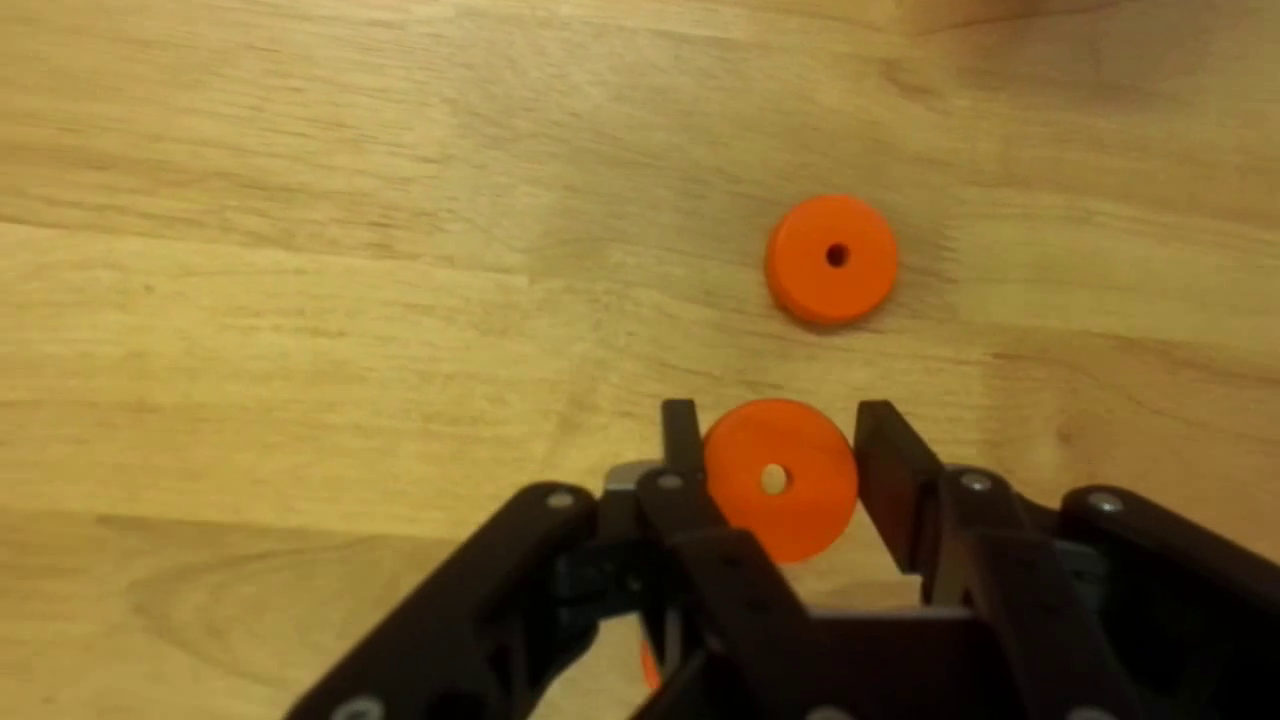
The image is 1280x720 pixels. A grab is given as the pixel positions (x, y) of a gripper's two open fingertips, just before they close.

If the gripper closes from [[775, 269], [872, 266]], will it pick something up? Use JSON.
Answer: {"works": false, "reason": "too_narrow"}

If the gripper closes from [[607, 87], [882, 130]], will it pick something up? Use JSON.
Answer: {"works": false, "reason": "misses"}

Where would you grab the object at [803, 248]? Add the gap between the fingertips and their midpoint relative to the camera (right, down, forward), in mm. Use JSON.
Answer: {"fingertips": [[773, 176], [874, 350]], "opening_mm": 58, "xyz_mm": [52, -29, 211]}

